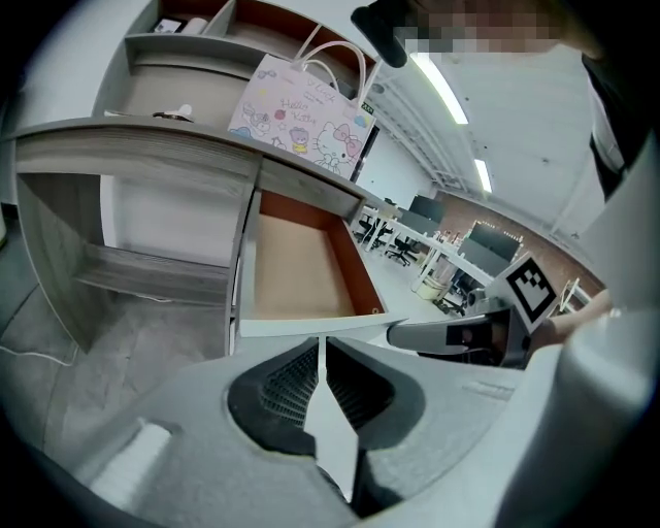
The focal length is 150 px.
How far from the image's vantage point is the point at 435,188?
4.146 m

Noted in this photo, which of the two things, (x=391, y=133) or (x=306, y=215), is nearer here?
(x=306, y=215)

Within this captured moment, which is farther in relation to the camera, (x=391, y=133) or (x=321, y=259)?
(x=391, y=133)

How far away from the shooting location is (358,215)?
0.321 meters

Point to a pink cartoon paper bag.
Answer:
(304, 108)

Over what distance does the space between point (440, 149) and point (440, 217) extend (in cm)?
203.5

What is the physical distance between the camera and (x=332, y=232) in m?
0.336

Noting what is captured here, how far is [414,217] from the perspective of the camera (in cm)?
215.5

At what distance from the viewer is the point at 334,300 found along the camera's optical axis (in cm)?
24.5

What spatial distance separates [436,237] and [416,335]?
7.659 ft

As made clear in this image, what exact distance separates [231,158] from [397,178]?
4.414 meters

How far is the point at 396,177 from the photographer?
3.546 metres

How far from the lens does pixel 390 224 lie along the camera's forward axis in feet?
8.168

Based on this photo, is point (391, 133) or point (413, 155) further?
point (413, 155)

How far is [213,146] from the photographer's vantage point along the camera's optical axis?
0.157 m

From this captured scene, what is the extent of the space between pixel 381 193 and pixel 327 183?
155.84 inches

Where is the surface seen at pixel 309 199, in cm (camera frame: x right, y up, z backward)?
(-3.2, 11.8, -27.9)

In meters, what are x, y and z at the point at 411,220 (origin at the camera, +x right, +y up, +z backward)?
(1.308, 0.646, -2.178)
